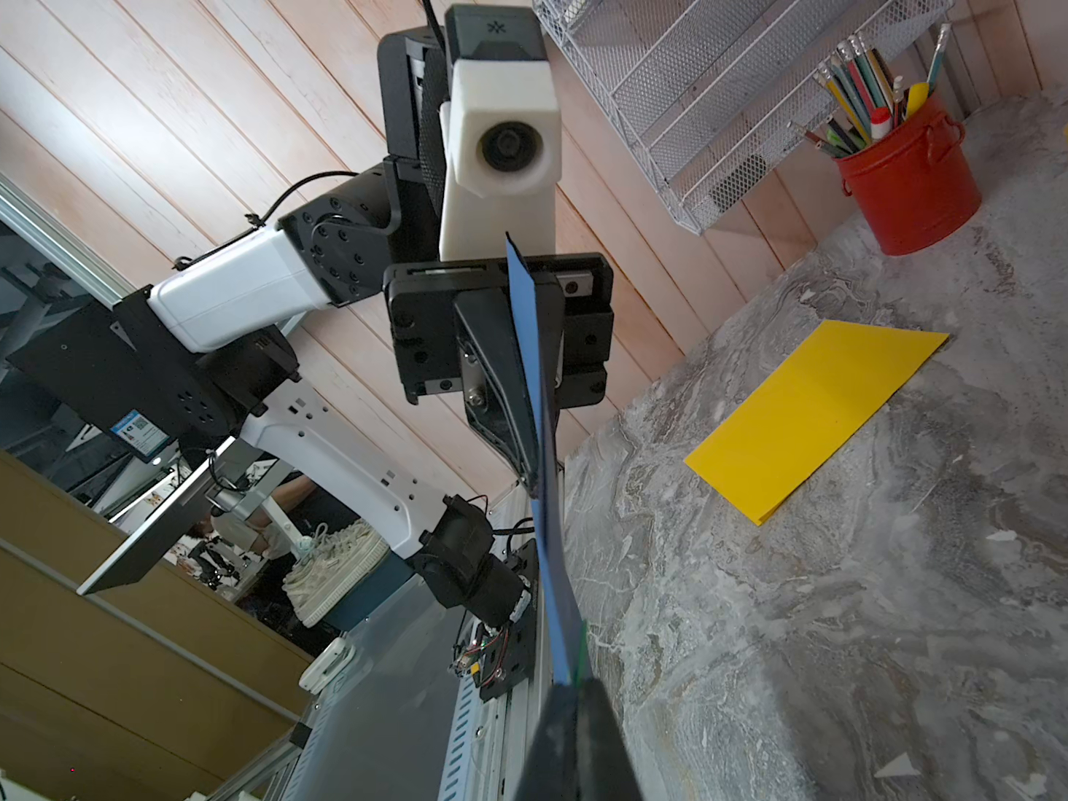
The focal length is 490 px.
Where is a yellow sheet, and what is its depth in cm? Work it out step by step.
Position in the image: (853, 362)
Edge pixels: (721, 493), (889, 328)
Apparent size = sqrt((889 - 721)^2 + (493 - 328)^2) = 235 px
True size: about 20.8 cm
Depth = focal length * true size / apparent size = 490 * 20.8 / 235 = 43.4 cm
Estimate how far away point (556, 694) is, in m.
0.089
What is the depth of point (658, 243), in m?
0.687
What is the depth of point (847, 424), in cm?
40.5
